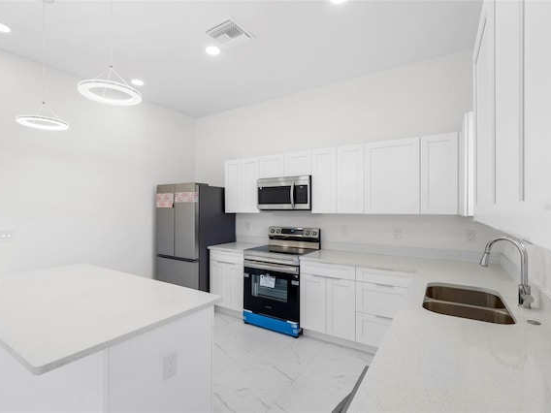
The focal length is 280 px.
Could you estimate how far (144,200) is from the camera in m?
3.99

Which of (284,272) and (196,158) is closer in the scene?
(284,272)

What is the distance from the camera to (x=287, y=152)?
3.71 meters

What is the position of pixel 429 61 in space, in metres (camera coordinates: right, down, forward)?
(1.59, -1.50, 2.98)

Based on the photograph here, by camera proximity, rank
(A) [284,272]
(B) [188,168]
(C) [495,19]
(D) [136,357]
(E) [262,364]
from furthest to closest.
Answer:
(B) [188,168] → (A) [284,272] → (E) [262,364] → (D) [136,357] → (C) [495,19]

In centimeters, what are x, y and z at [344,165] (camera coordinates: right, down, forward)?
(75, -45, 312)

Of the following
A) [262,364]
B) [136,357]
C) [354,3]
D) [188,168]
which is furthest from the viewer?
[188,168]

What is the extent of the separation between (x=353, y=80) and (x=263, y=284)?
2631 millimetres

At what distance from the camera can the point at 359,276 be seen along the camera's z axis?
2747 mm

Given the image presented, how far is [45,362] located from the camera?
3.30ft

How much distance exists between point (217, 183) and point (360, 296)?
281cm

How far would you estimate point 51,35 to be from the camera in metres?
2.48

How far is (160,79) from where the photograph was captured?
11.0 feet

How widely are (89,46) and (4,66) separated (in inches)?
35.6

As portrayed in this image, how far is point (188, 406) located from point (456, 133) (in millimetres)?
2909

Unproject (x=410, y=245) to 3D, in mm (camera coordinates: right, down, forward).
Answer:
(1443, 421, 3072)

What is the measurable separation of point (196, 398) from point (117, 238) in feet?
8.81

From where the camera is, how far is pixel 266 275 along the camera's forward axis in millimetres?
3254

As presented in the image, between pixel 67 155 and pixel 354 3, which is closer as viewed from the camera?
pixel 354 3

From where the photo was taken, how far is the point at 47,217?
2994mm

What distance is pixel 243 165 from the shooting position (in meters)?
3.89

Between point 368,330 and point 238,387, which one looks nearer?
point 238,387

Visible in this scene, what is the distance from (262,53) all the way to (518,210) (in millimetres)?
2808
